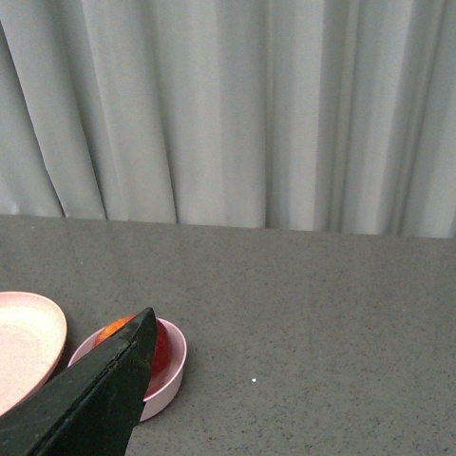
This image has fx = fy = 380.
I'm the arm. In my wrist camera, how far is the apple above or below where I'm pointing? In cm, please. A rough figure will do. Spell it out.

down twenty-six centimetres

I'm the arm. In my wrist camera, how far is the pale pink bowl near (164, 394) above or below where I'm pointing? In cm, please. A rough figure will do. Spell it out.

down twenty-six centimetres

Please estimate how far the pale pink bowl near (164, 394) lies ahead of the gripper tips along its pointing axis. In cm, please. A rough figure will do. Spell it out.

seventeen centimetres

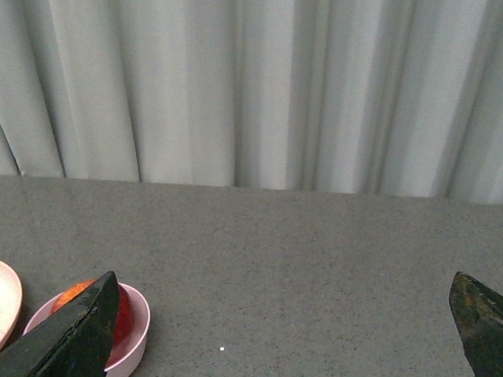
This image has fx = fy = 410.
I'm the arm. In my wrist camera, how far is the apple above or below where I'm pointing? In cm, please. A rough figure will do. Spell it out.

down twenty-five centimetres

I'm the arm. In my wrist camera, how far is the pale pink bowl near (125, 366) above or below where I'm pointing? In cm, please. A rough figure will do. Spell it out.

down twenty-six centimetres

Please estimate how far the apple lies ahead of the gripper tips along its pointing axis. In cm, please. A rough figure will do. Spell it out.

twenty-one centimetres

